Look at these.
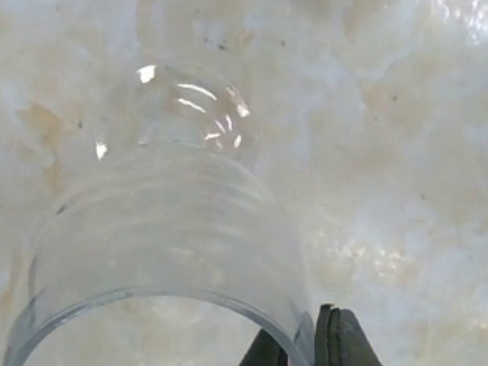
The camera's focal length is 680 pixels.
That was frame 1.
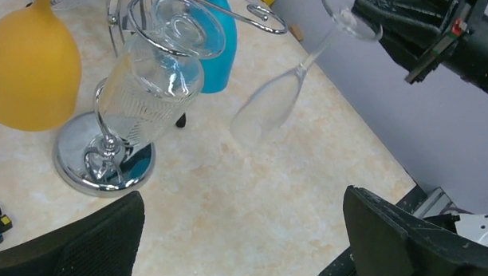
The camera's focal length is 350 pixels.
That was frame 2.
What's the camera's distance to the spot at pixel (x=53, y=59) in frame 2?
0.279 metres

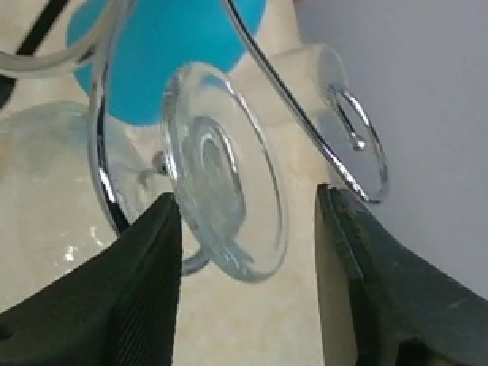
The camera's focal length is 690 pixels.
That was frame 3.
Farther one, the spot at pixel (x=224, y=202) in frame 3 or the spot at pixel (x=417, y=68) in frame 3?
the spot at pixel (x=417, y=68) in frame 3

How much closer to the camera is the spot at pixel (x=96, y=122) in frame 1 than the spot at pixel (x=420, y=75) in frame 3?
0.572 metres

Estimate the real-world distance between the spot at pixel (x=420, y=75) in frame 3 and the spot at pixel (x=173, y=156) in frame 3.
0.791 metres

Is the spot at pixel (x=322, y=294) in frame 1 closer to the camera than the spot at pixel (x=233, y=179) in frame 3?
no

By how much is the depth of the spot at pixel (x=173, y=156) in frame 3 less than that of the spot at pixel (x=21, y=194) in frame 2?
0.300 metres

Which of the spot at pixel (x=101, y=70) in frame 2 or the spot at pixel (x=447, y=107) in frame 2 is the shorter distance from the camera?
the spot at pixel (x=101, y=70) in frame 2

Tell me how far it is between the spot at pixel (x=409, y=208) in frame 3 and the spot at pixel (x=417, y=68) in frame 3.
0.185 metres

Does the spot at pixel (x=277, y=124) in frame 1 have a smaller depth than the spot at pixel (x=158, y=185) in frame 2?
yes

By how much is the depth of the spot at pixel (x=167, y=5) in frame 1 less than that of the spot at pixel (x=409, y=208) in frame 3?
0.605 metres

